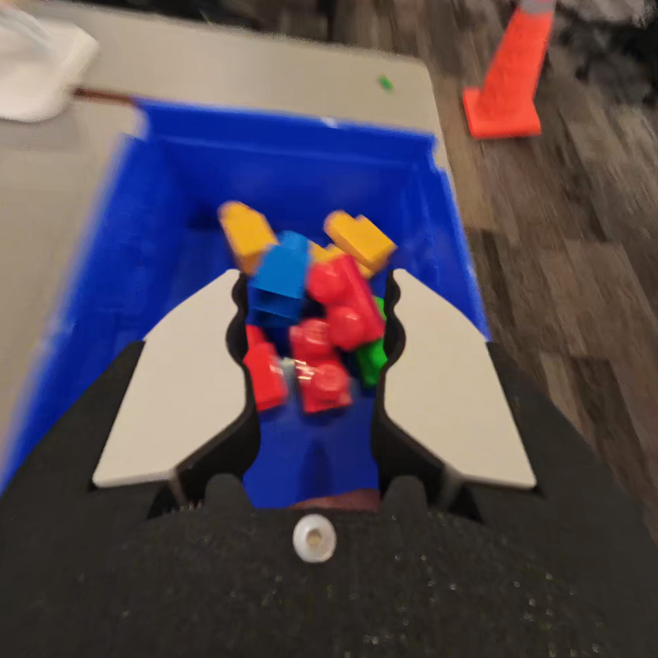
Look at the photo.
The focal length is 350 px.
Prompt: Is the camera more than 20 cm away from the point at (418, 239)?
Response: Yes

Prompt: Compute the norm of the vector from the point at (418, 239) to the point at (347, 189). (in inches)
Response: 3.1 in

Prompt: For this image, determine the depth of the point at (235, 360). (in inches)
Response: 3.7 in

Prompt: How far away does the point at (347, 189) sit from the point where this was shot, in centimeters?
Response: 28.9 cm

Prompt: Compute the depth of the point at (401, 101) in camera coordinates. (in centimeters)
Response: 42.4 cm

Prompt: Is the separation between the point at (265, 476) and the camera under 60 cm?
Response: Yes

